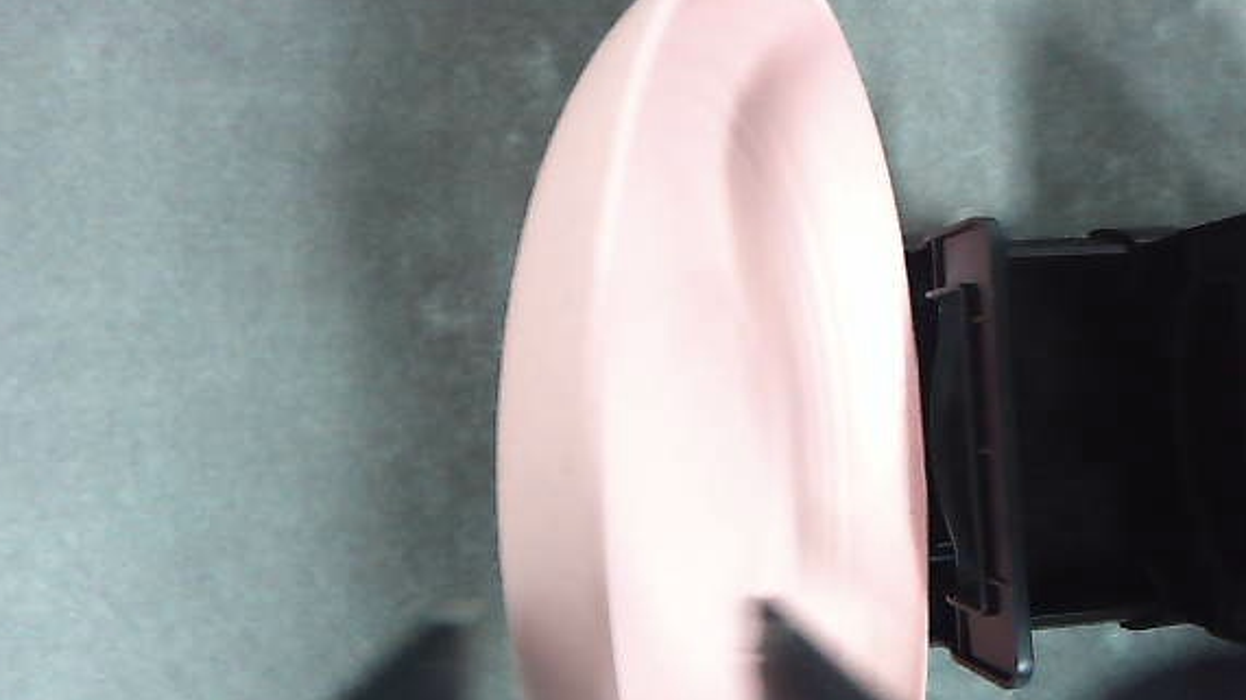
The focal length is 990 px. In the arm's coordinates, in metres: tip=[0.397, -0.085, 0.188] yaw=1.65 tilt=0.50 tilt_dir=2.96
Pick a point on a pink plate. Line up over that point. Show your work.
Pink plate: at (712, 452)
Where the gripper would land: (618, 631)
Error right in the picture ≈ 0.035 m
Error up in the picture ≈ 0.028 m
Picture right, in the arm's axes = (cos(yaw), sin(yaw)) = (cos(1.65), sin(1.65)) = (-0.079, 0.997)
Picture up, in the arm's axes = (-sin(yaw), cos(yaw)) = (-0.997, -0.079)
Move = error right · picture right + error up · picture up = 0.035 · (-0.079, 0.997) + 0.028 · (-0.997, -0.079) = (-0.031, 0.033) m
Goal = tip + move = (0.397, -0.085) + (-0.031, 0.033) = (0.366, -0.052) m
Distance to move = √((-0.031)² + 0.033²) = 0.045 m
Already lined up (within 0.02 m)? 0.045 ≥ 0.02, so no
